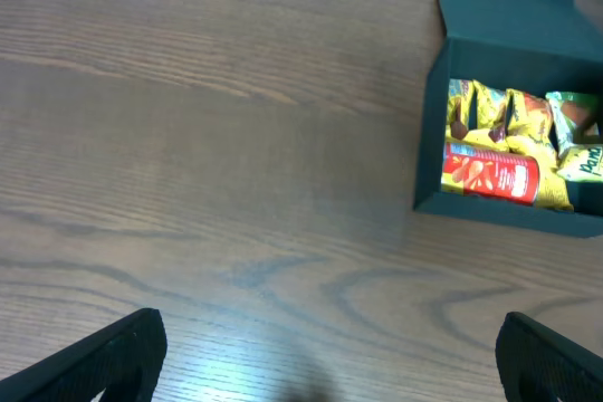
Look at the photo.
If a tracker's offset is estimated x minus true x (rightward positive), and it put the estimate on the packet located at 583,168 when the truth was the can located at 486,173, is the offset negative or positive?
positive
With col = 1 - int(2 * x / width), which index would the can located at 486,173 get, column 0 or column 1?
column 0
